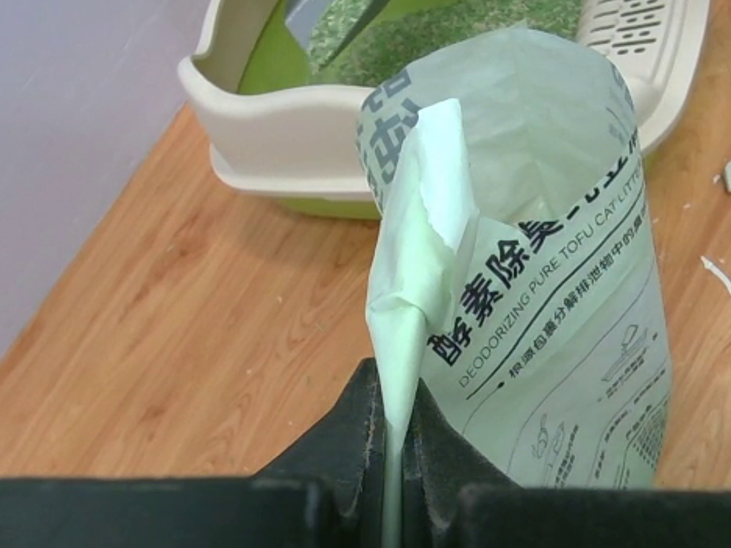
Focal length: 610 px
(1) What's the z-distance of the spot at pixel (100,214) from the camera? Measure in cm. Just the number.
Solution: 69.2
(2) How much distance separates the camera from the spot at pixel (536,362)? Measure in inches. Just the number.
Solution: 6.9
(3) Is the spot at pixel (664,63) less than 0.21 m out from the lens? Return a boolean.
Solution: False
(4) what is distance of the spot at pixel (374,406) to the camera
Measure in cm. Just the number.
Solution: 11.2
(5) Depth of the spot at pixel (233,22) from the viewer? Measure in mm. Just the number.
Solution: 503
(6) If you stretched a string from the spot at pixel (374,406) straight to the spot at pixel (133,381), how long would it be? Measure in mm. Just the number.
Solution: 490
